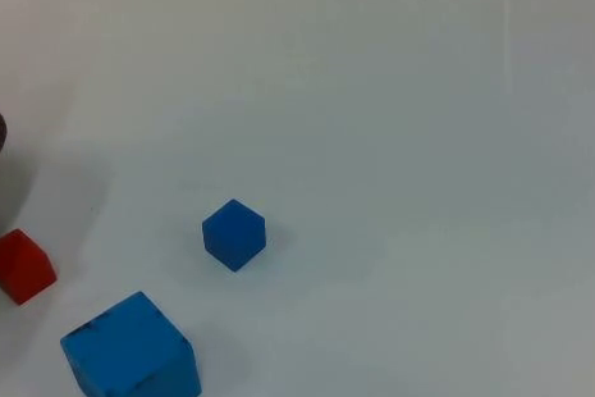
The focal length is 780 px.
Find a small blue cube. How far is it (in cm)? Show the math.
Location: (233, 234)
Endpoints: (210, 254), (258, 214)
Size in the image = √((258 - 210)² + (254 - 214)²) = 62 px
Actual size ≈ 4.2 cm
Distance = focal length · actual size / size in the image = 780 · 4.2 / 62 = 52.8 cm
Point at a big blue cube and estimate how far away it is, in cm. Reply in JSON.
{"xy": [131, 366], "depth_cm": 39.4}
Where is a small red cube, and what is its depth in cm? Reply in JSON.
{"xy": [18, 265], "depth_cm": 46.5}
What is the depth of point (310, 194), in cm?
54.4
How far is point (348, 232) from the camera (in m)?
0.521
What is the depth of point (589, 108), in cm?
60.8
